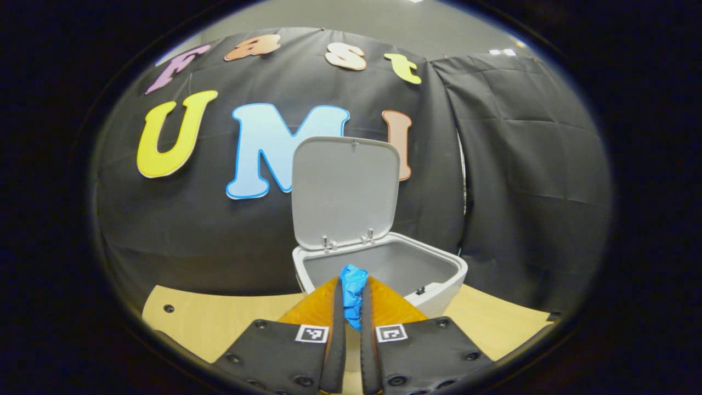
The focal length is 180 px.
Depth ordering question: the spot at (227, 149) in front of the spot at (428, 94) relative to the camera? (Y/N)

Y

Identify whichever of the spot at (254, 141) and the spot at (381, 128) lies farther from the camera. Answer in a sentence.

The more distant is the spot at (381, 128).

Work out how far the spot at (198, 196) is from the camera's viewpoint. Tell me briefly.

Around 390 mm.

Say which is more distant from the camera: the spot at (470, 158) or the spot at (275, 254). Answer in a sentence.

The spot at (470, 158) is farther.

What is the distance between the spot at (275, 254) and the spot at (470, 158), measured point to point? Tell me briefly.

Around 1004 mm, point to point.

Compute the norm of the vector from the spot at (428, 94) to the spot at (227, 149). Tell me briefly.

Looks like 1028 mm.

